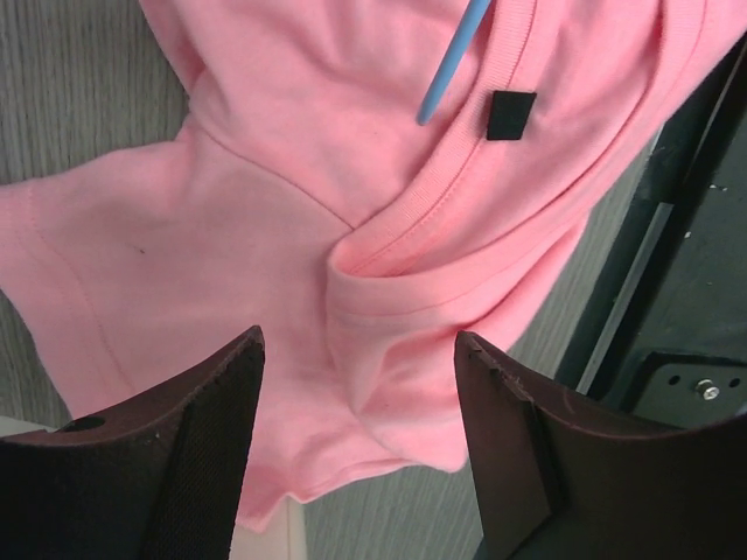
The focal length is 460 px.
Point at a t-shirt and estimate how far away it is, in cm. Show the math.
Location: (330, 222)
Edges: (161, 47), (544, 296)
Apparent size = sqrt((544 - 161)^2 + (296 - 47)^2) = 457 px
Real size ≈ 15.9 cm
Distance = focal length * real size / apparent size = 460 * 15.9 / 457 = 16.0 cm
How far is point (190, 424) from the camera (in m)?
0.086
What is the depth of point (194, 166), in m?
0.147
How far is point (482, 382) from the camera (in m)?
0.116
